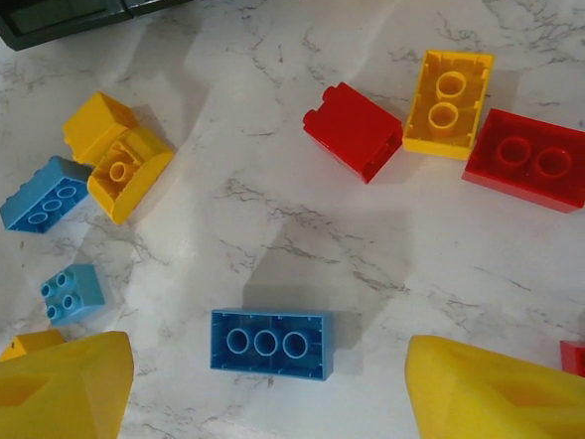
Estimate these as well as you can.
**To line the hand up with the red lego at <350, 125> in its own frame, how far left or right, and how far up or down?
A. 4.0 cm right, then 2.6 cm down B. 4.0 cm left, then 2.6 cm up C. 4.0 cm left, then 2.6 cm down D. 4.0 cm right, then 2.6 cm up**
D.

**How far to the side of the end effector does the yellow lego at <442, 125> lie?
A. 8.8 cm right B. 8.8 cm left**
A.

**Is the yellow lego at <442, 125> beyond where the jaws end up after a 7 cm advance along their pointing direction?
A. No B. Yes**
B.

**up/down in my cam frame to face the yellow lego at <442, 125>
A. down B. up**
B.

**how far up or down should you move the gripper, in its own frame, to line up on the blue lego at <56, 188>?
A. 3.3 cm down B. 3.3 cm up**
A.

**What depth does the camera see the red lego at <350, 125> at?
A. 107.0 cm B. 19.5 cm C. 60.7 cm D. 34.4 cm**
B.

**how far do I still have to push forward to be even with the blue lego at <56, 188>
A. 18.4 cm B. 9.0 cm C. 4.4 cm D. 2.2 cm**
A.

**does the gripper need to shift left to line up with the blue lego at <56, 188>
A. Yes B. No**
A.

